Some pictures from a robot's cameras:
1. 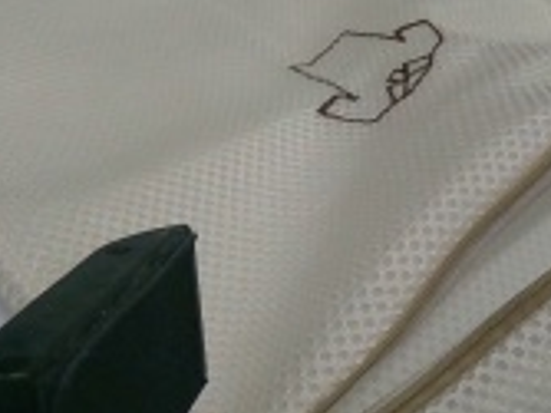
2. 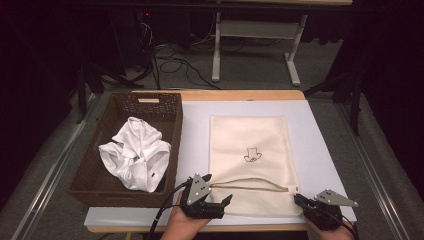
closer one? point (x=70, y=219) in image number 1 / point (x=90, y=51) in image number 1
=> Point (x=70, y=219) in image number 1.
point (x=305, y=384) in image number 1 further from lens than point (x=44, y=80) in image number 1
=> No.
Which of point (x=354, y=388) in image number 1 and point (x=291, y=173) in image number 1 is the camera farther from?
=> Point (x=291, y=173) in image number 1.
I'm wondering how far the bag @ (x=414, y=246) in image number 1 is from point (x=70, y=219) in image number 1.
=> 11.4 cm.
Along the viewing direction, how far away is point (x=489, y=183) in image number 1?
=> 20.5 cm.
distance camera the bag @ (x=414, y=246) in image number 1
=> 19.7 cm.
